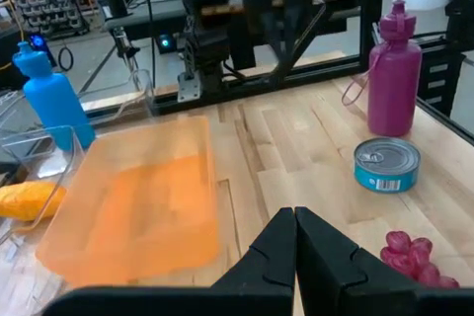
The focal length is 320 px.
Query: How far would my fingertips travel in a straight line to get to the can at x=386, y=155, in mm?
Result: Something like 355 mm.
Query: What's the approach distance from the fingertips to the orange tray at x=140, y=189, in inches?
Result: Around 14.0 in forward.
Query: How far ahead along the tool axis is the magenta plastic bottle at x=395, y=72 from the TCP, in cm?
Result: 37.2 cm from the fingertips.
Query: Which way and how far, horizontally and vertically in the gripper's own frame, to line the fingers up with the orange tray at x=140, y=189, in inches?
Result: Move the gripper 8.1 in to the left and 6.0 in down.
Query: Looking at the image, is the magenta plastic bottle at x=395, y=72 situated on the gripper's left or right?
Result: I'm going with right.
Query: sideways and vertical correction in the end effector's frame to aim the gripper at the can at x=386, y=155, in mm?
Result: Aligning the claw with the can at x=386, y=155 in the gripper's frame takes 151 mm to the right and 81 mm down.
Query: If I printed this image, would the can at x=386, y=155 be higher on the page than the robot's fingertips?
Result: Yes.
